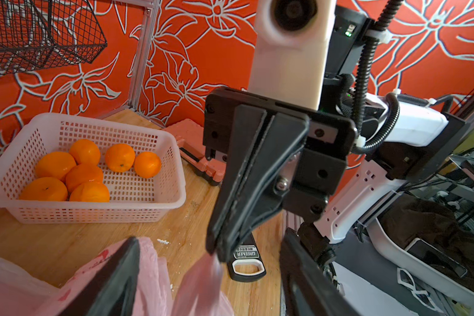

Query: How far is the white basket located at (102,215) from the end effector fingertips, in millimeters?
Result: 420
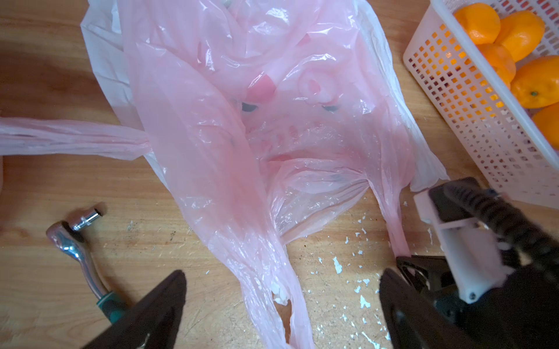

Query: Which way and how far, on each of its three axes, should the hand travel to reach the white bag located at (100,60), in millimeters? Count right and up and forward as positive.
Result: -179, 90, 153
